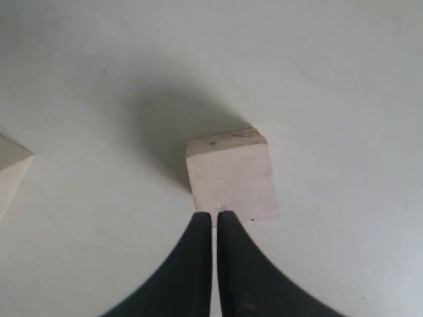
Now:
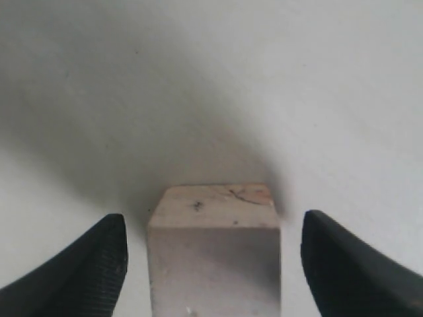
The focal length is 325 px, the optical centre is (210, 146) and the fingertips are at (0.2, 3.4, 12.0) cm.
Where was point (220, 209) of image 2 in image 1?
[228, 142]
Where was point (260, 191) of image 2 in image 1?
[251, 131]
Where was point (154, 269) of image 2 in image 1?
[194, 181]
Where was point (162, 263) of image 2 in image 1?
[198, 176]
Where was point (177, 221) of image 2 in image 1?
[202, 151]
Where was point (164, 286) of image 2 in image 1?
[202, 190]
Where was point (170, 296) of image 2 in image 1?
[206, 196]
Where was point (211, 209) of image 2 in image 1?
[222, 143]
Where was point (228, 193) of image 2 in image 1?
[230, 136]
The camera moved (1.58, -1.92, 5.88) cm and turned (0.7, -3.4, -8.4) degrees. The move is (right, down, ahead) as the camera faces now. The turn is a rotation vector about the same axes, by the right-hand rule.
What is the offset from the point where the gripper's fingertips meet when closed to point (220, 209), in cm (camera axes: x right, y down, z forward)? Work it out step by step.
In image 1: (228, 142)
Lens distortion: small
Corrected for the turn = (228, 142) rotated by (-0.7, 3.4, 8.4) degrees = (247, 150)
Disparity in y = 150 - 209 = -59 px
Pixels from centre = 150 - 146 = 4 px
Depth = (focal length · move down - pixels from centre · move ahead) / disparity = (325 · (-1.92) - 4 · 5.88) / (-59) = (-624 - 23.52) / (-59) = -647.52 / (-59) = 11.0 cm
Right of the camera = (x - centre x) · depth / focal length = (220 - 210) · 11.0 / 325 = 0.3 cm
Down from the camera = (y - centre y) · depth / focal length = (209 - 146) · 11.0 / 325 = 2.1 cm
Offset = (right, down, depth) - fingertips = (0.3, 2.1, 11.0) - (0.2, 3.4, 12.0) = (0.1, -1.3, -1.0) cm
Between the fingers? maybe
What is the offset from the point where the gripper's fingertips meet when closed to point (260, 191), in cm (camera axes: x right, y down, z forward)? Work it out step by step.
In image 1: (251, 131)
Lens distortion: small
Corrected for the turn = (251, 131) rotated by (-0.7, 3.4, 8.4) degrees = (272, 142)
Disparity in y = 142 - 191 = -49 px
Pixels from centre = 142 - 146 = -4 px
Depth = (focal length · move down - pixels from centre · move ahead) / disparity = (325 · (-1.92) - (-4) · 5.88) / (-49) = (-624 - (-23.52)) / (-49) = -600.48 / (-49) = 12.3 cm
Right of the camera = (x - centre x) · depth / focal length = (260 - 210) · 12.3 / 325 = 1.9 cm
Down from the camera = (y - centre y) · depth / focal length = (191 - 146) · 12.3 / 325 = 1.7 cm
Offset = (right, down, depth) - fingertips = (1.9, 1.7, 12.3) - (0.2, 3.4, 12.0) = (1.7, -1.7, 0.3) cm
Between the fingers? maybe
